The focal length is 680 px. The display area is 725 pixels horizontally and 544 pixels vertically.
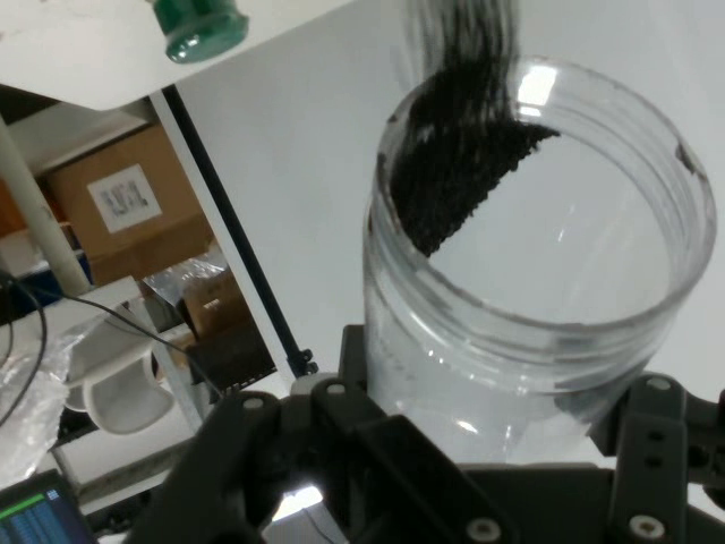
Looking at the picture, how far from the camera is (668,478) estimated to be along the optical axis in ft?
0.35

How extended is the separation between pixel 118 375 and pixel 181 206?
1.23 m

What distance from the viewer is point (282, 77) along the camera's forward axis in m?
0.93

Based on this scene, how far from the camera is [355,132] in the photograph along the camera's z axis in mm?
937

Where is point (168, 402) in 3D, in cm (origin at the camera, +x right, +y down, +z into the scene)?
(-65.4, 44.4, 231.1)

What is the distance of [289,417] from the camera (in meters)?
0.14

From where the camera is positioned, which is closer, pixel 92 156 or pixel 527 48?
pixel 527 48

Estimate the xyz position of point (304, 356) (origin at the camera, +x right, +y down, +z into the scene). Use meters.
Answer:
(-0.072, 0.105, 0.838)

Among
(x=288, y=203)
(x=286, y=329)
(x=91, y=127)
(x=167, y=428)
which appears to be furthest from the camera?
(x=167, y=428)

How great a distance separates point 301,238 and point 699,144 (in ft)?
1.76

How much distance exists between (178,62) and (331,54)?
65.5cm

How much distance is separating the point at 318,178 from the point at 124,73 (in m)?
0.38

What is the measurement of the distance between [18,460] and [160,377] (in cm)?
77.1

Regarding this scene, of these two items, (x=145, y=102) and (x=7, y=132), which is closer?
(x=7, y=132)

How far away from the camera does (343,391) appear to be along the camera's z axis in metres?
0.14

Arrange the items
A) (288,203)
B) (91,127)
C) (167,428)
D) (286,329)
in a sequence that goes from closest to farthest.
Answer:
(286,329), (288,203), (91,127), (167,428)

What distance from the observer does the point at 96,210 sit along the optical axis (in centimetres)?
119.5

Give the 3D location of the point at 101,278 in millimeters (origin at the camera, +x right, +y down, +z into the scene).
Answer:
(-458, 13, 1207)

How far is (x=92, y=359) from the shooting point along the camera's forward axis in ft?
6.80

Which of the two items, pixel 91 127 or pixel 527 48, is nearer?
pixel 527 48

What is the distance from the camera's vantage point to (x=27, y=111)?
110.9 cm

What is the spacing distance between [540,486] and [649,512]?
0.02 metres

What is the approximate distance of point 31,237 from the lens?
1.09 meters
